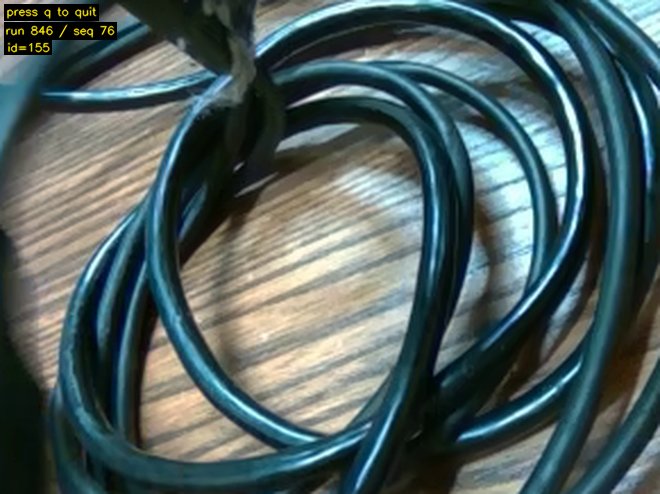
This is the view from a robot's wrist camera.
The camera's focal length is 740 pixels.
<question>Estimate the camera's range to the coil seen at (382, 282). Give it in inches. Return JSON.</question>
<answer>{"estimate_in": 4.8}</answer>
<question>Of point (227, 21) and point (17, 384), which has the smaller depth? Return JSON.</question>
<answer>{"estimate": "point (227, 21)"}</answer>
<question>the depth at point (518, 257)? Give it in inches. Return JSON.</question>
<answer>{"estimate_in": 4.4}</answer>
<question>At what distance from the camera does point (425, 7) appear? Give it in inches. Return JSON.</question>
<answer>{"estimate_in": 5.6}</answer>
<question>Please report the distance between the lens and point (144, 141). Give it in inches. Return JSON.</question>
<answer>{"estimate_in": 7.1}</answer>
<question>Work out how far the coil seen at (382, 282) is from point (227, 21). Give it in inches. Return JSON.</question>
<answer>{"estimate_in": 1.9}</answer>
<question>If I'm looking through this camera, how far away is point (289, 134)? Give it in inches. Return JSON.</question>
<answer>{"estimate_in": 6.1}</answer>
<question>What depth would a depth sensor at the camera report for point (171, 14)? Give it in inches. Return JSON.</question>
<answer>{"estimate_in": 3.2}</answer>
